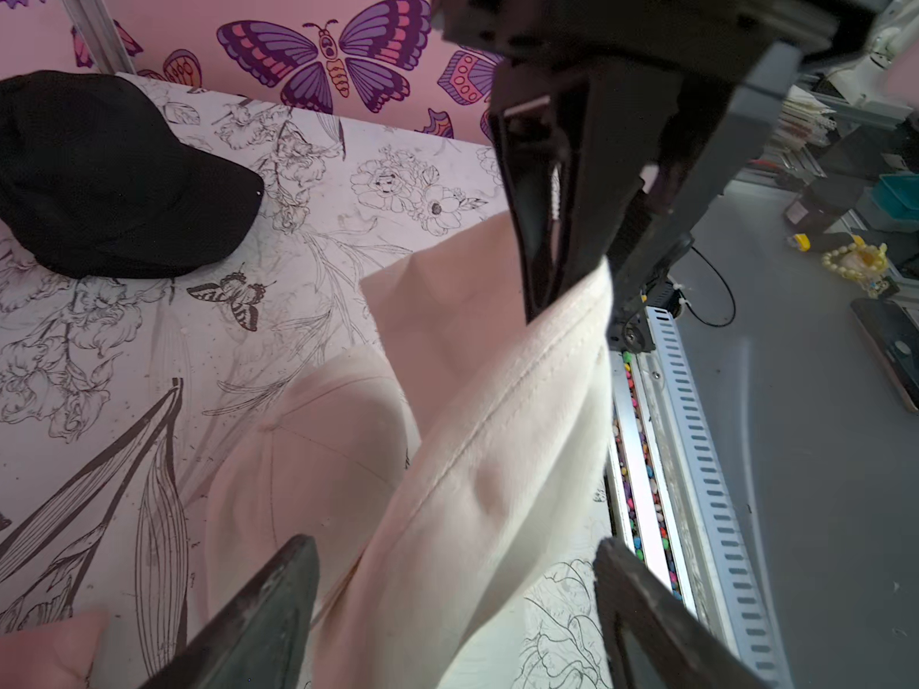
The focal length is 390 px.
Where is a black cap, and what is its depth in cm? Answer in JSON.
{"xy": [97, 173], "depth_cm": 35.4}
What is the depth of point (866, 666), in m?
0.345
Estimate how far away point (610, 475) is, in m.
0.402
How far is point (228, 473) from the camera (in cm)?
26.3
